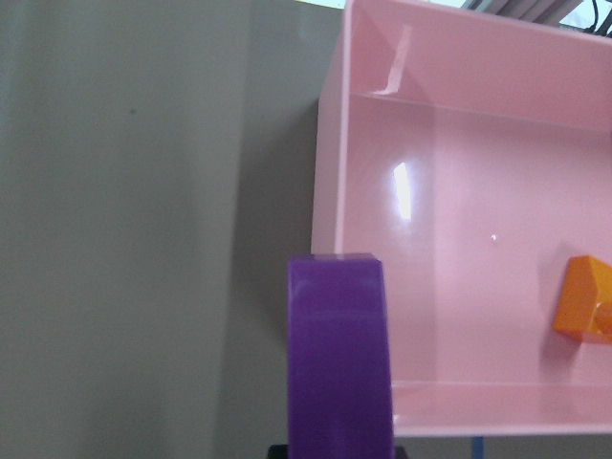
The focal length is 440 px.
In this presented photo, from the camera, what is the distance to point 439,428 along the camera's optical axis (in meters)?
0.226

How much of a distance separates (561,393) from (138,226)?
13.05 inches

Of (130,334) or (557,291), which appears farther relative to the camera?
(557,291)

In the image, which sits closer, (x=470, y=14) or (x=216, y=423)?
(x=470, y=14)

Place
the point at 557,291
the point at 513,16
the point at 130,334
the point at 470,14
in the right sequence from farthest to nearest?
the point at 557,291
the point at 513,16
the point at 130,334
the point at 470,14

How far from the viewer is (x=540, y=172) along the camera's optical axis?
38.6 cm

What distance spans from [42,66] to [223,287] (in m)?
0.207

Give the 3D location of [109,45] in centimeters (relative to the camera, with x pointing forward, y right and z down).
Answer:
(33.4, -14.8, -14.1)

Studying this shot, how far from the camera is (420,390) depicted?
1.043 feet

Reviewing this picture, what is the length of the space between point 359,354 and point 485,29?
257 millimetres

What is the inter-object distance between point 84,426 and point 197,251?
133mm

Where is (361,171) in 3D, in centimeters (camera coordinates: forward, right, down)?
(35.3, 4.4, -4.8)

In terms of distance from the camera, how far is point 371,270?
115 millimetres

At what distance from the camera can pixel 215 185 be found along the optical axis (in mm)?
330

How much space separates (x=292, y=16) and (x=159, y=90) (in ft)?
0.417

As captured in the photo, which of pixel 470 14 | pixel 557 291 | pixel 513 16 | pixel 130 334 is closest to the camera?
pixel 470 14

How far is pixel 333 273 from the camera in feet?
0.378

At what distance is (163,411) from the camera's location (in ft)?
0.969

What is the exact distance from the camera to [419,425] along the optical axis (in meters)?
0.227

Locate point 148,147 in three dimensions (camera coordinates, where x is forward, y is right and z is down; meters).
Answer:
(0.326, -0.115, -0.062)

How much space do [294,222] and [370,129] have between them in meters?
0.100

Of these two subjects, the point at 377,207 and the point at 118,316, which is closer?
the point at 118,316

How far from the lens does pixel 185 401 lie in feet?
0.981
